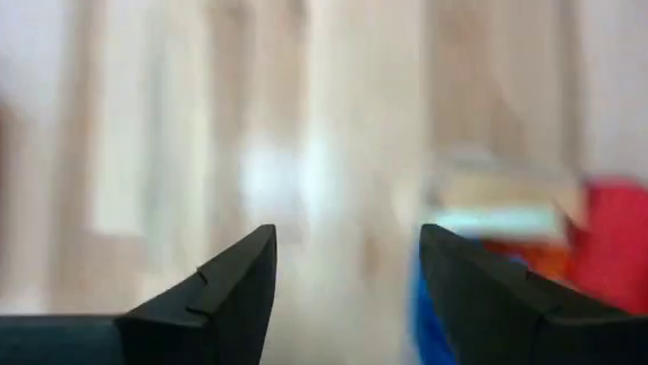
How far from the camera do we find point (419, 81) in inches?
10.39

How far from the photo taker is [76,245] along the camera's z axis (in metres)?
0.29

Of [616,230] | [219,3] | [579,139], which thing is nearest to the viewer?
[616,230]

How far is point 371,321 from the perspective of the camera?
26.2cm

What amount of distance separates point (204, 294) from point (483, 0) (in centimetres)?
28.1

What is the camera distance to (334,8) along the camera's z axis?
0.27m

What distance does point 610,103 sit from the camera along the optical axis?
0.819 feet

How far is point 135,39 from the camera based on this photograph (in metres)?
0.29

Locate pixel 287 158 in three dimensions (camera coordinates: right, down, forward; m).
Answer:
(-0.027, -0.018, 0.272)

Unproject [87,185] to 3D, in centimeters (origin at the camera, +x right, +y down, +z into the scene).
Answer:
(-19.0, 0.2, 28.7)

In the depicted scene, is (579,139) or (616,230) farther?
(579,139)

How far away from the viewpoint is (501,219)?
0.672 feet

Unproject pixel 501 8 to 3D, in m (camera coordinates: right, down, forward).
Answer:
(0.125, -0.123, 0.260)

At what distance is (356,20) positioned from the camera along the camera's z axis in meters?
0.27

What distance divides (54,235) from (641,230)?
0.40m

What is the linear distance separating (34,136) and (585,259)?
0.40 meters

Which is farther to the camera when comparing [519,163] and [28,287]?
[28,287]

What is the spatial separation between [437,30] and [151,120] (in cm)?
22.7

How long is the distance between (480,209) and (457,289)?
0.14 metres

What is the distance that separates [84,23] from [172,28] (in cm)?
7.8

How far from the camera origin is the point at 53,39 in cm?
29.4

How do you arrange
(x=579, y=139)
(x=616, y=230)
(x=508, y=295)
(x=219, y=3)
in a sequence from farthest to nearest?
(x=219, y=3) → (x=579, y=139) → (x=616, y=230) → (x=508, y=295)

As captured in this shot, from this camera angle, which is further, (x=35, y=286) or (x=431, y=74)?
(x=35, y=286)
